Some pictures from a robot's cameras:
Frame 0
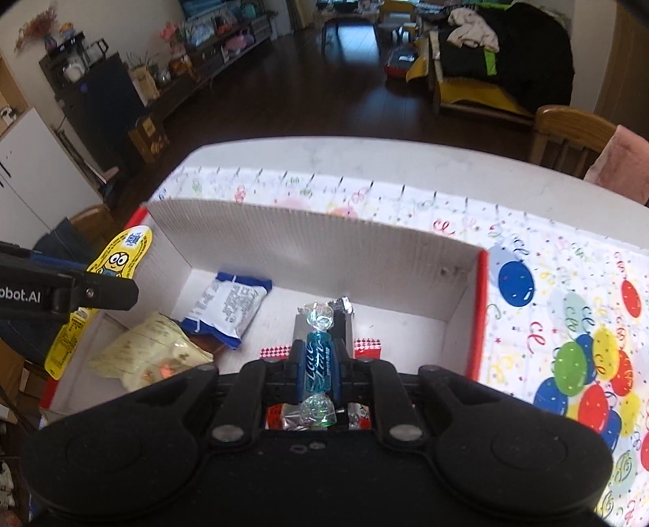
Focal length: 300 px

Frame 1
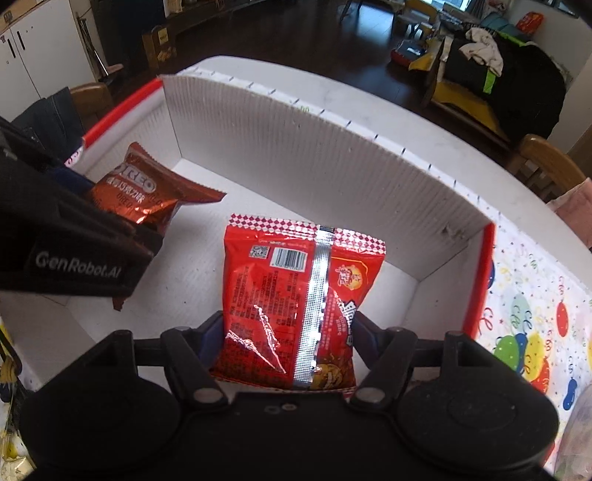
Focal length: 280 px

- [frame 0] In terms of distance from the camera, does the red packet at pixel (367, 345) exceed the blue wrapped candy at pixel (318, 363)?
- yes
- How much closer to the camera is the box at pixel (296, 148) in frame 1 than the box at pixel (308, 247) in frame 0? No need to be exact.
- 3 centimeters
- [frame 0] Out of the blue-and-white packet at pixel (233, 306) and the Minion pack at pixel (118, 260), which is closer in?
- the Minion pack
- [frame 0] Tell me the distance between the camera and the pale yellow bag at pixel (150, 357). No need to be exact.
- 18 centimeters
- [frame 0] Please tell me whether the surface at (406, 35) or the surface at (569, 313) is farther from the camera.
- the surface at (406, 35)
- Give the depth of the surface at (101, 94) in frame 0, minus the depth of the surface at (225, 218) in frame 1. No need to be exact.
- 111 centimeters
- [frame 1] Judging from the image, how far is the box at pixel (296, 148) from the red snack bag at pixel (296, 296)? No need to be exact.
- 11 centimeters
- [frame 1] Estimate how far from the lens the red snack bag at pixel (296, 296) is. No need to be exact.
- 14 centimeters
